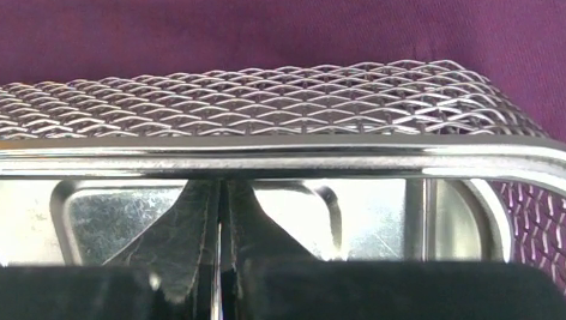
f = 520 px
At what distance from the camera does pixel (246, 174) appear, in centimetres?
8.9 cm
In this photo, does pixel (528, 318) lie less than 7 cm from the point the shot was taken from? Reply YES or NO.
YES
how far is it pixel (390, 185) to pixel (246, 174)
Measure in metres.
0.074 m
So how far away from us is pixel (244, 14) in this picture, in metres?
0.140 m
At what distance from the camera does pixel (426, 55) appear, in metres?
0.142 m
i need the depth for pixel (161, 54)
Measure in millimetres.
146 mm
